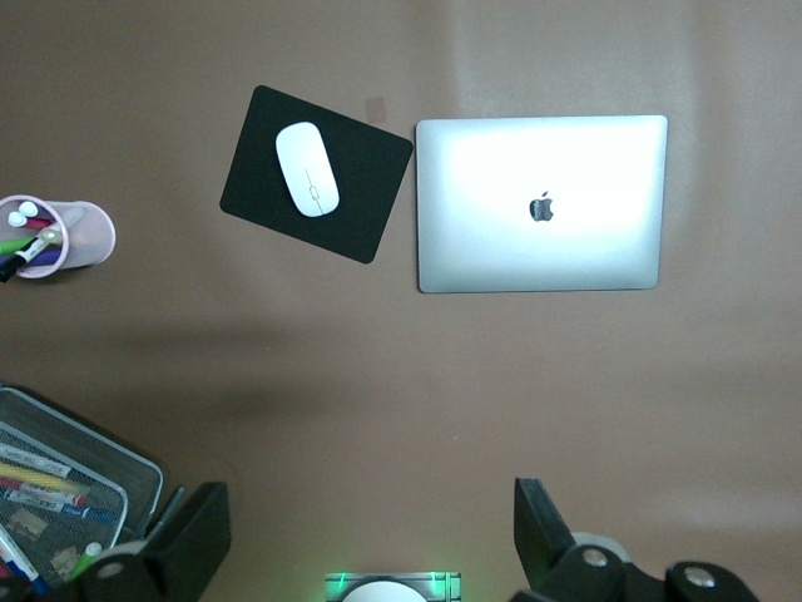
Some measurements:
1. For a person standing where the camera is and facing the same way, which hand, left or right, is nearer to the dark apple logo?
right
2. Spin the picture half a turn in its own plane. Which side of the white mouse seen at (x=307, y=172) is the dark apple logo on then, right or left?
left
